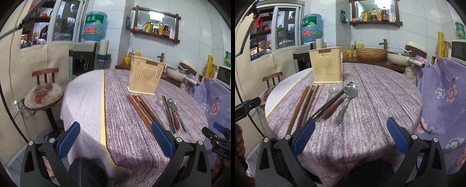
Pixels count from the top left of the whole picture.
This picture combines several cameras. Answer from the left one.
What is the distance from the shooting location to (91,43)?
2.426 feet

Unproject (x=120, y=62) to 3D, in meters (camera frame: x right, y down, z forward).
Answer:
(0.057, -0.457, 1.111)

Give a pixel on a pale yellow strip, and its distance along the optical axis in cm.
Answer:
[103, 100], 28.9 cm

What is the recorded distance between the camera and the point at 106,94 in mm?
327

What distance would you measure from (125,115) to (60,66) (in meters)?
0.933

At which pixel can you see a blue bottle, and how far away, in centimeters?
[94,26], 69.9 centimeters

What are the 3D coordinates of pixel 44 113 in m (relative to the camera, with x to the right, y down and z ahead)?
(-0.707, 0.171, 0.652)

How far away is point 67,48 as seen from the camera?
0.802 meters

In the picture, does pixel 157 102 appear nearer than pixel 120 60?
Yes

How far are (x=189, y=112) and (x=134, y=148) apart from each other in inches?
12.71

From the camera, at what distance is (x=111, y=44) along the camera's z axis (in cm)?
94.9

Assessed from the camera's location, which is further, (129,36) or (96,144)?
(129,36)

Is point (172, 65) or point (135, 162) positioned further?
point (172, 65)

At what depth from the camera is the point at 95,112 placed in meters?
0.234

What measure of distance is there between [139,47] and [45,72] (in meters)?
1.262

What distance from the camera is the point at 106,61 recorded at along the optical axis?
106.3 centimetres

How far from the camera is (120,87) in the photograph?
1.341ft

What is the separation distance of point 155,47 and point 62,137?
143.5 cm

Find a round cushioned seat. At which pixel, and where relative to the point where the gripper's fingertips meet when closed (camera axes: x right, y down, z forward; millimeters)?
[43, 94], offset (-469, -46, 300)

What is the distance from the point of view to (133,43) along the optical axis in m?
1.185
